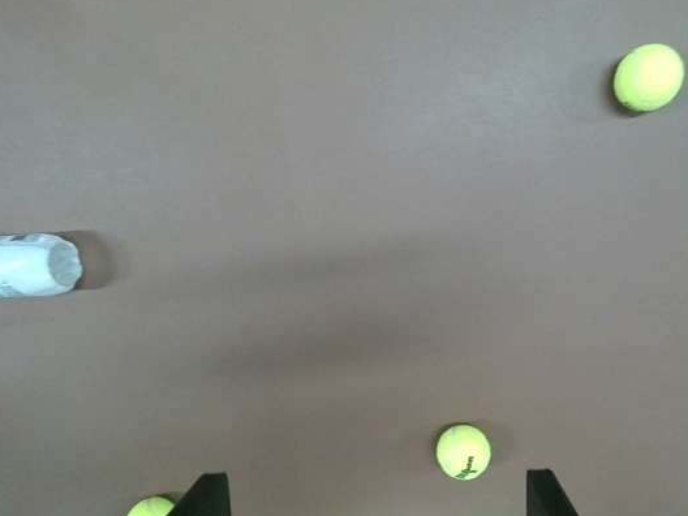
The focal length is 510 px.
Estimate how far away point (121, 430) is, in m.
0.698
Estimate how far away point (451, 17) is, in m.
0.550
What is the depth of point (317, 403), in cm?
67.5
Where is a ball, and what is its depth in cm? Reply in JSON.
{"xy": [650, 72], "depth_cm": 50.5}
